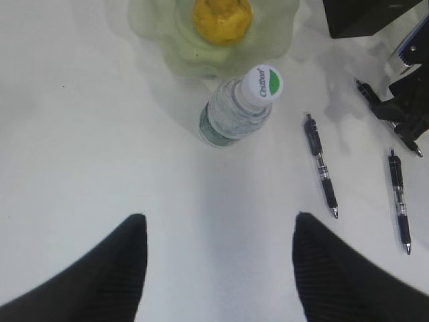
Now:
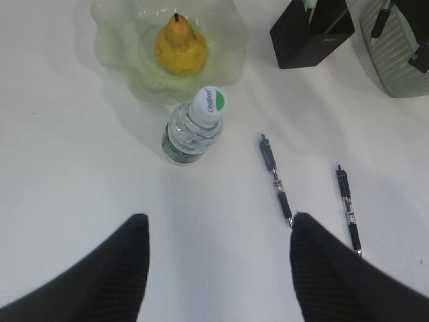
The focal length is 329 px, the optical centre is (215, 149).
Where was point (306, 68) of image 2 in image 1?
[361, 37]
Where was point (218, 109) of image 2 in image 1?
[272, 93]
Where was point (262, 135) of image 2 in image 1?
[308, 114]
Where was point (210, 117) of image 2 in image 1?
[261, 101]
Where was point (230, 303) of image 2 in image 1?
[267, 294]
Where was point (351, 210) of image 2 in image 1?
[402, 201]
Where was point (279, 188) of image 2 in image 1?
[325, 174]
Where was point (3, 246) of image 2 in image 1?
[36, 227]
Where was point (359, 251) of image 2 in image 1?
[408, 245]
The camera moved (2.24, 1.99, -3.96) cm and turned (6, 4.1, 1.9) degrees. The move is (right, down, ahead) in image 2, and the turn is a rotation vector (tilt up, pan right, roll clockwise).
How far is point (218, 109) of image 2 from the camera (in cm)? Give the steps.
Match in image 1: (272, 93)
Lens distortion: small
With the camera's turn undone = (272, 93) rotated by (-6, -4.1, -1.9) degrees = (246, 127)
Shift in x = 246 - 218 = 28 px
Pixels from centre = 246 - 215 = 31 px
Depth = (focal length * move right - pixels from centre * move ahead) / shift = (329 * 2.24 - 31 * (-3.96)) / 28 = (736.96 - (-122.76)) / 28 = 859.72 / 28 = 30.7 cm
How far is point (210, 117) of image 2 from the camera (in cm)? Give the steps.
Match in image 1: (261, 101)
Lens distortion: small
With the camera's turn undone = (261, 101) rotated by (-6, -4.1, -1.9) degrees = (236, 135)
Shift in x = 236 - 210 = 26 px
Pixels from centre = 236 - 215 = 21 px
Depth = (focal length * move right - pixels from centre * move ahead) / shift = (329 * 2.24 - 21 * (-3.96)) / 26 = (736.96 - (-83.16)) / 26 = 820.12 / 26 = 31.5 cm
